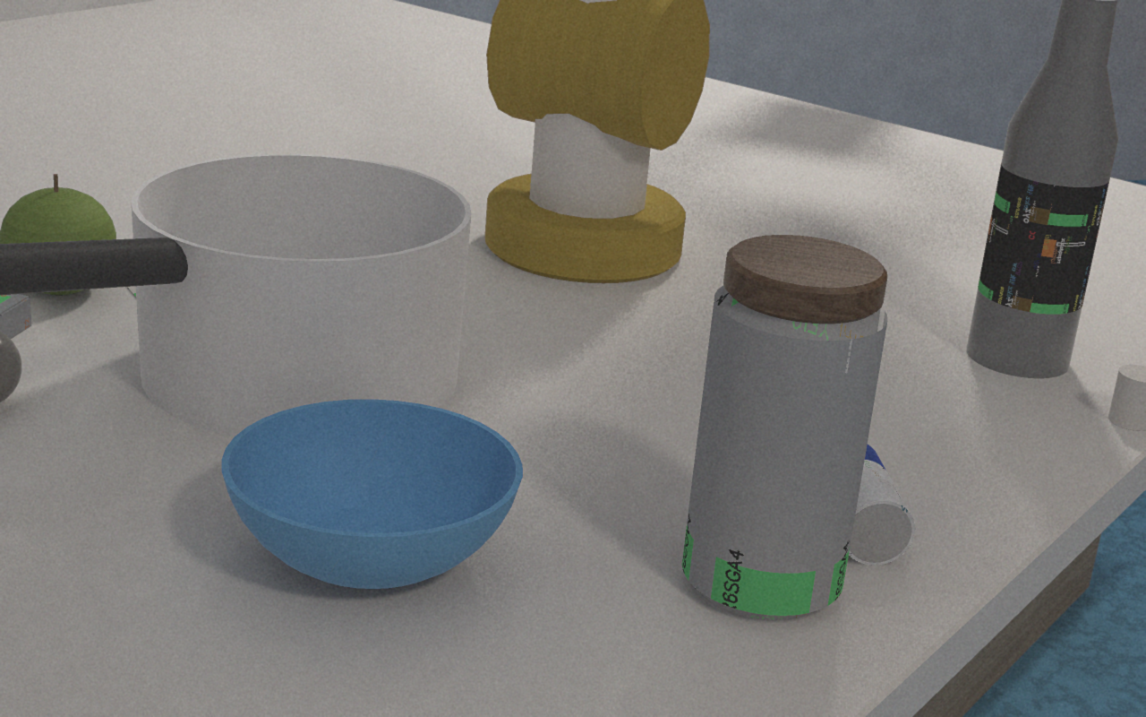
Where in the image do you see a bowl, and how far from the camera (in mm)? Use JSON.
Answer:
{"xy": [371, 488], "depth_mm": 750}

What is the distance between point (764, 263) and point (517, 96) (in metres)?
0.42

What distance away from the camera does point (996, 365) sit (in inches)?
37.86

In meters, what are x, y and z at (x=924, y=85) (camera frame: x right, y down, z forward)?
(0.937, -0.727, 4.438)

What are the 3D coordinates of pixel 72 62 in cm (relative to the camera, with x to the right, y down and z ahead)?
(-43.2, -25.5, 143.7)

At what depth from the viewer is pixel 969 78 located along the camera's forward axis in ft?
14.65

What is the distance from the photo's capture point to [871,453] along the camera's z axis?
777mm

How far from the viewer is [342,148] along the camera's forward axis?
126.7 cm

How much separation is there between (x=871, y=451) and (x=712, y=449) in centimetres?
13.3

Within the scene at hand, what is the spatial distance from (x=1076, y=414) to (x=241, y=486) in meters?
0.47

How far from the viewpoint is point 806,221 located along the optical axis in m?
1.19

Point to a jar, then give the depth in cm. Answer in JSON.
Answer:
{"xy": [784, 424], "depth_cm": 65.2}

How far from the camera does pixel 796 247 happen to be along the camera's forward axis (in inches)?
26.54

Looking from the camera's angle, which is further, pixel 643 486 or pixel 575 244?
pixel 575 244

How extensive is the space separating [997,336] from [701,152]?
432mm

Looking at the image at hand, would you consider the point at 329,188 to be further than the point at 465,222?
Yes

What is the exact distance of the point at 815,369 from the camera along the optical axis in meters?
0.64

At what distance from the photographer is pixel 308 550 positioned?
0.65 metres

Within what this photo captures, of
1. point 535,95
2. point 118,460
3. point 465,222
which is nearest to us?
point 118,460
